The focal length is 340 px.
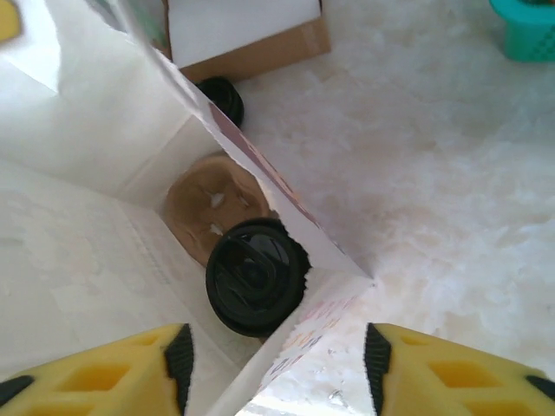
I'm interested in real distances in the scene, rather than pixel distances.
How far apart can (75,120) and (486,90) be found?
14.59 inches

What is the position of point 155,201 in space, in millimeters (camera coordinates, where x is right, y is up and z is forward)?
(-131, 11, 367)

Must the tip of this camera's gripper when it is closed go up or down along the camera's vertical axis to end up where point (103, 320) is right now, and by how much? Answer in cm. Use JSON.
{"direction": "down", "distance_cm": 3.0}

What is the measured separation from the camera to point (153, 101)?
267 millimetres

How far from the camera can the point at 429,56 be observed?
362 millimetres

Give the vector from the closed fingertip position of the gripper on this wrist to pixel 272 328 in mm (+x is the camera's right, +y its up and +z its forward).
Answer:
(-4, -47, 147)

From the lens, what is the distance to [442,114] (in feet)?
1.140

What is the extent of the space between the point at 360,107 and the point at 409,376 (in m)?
0.351

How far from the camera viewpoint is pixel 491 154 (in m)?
0.326

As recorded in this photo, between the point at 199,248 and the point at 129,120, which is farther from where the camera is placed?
the point at 199,248

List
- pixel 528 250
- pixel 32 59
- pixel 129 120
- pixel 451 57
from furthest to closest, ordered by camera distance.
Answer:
1. pixel 451 57
2. pixel 528 250
3. pixel 129 120
4. pixel 32 59

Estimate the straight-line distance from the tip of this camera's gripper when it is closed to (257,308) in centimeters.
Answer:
15.6

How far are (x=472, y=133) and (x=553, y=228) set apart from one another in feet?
0.369

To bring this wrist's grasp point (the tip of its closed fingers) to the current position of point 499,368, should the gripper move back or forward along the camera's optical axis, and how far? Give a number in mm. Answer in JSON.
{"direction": "back", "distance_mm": 28}

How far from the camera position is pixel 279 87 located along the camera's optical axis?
413mm

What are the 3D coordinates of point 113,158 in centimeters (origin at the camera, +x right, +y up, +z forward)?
(-13.9, 4.5, 28.7)

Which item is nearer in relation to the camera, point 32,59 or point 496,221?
point 32,59

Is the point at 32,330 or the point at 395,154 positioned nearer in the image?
the point at 32,330

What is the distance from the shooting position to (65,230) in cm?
23.1

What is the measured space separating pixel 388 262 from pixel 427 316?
60 mm

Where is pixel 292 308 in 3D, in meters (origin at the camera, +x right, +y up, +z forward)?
(0.010, -0.068, 0.238)

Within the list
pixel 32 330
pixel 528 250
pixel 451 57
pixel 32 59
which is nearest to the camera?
pixel 32 330

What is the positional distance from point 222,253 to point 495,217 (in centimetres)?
25.3

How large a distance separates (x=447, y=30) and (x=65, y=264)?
415 mm

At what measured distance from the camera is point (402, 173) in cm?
35.0

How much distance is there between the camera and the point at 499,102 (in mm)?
332

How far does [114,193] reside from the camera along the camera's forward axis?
0.316 meters
